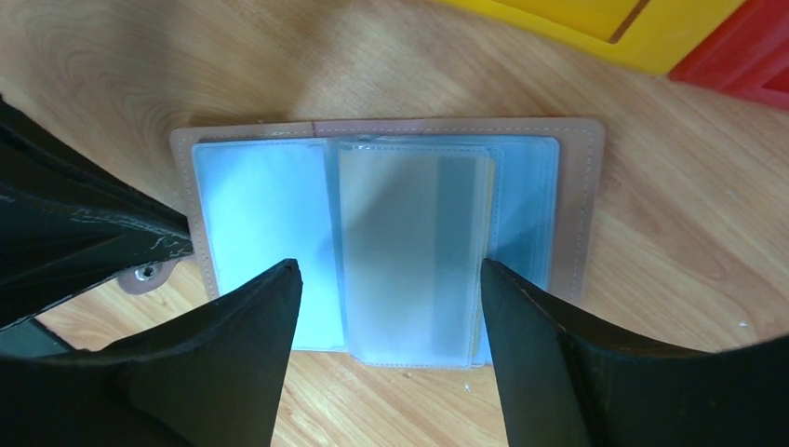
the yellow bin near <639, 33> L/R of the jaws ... Right
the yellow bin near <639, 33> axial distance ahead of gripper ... 0.7 centimeters
